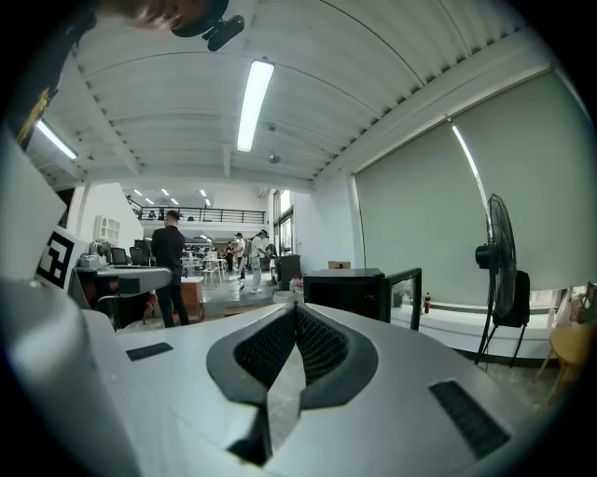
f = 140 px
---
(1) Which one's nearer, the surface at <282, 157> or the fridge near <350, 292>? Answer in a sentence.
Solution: Pretty sure it's the fridge near <350, 292>.
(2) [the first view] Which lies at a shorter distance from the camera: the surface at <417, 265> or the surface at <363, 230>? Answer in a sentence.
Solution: I'd say the surface at <417, 265>.
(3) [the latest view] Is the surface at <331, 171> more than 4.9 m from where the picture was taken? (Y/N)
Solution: N
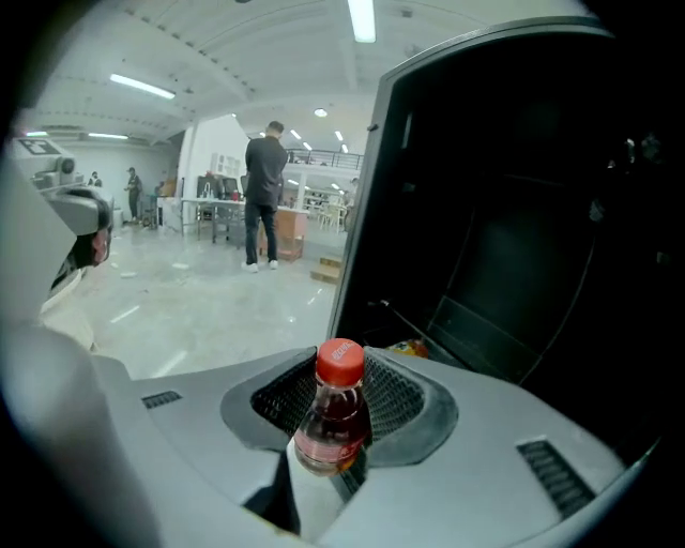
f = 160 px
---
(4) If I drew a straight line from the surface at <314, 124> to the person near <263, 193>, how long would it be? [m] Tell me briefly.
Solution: approx 3.91 m
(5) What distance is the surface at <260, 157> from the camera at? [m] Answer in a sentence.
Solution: It's 1.40 m away.
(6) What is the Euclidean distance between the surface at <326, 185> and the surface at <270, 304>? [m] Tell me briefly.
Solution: Roughly 4.24 m.
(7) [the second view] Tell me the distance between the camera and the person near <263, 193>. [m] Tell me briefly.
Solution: Around 1.59 m.
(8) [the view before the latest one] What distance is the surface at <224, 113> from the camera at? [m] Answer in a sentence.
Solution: The surface at <224, 113> sits about 1.36 m away.
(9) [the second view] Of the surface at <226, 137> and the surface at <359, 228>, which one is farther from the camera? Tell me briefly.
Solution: The surface at <226, 137>, I'd say.
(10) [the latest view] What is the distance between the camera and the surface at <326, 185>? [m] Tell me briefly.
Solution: Approximately 4.49 m.
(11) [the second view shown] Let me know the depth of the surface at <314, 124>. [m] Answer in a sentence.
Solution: Its depth is about 3.65 m.
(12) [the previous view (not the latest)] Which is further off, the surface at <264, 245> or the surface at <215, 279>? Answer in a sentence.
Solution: The surface at <215, 279> lies farther out.
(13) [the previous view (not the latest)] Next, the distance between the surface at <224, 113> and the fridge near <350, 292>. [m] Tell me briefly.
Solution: Somewhere around 2.37 m.
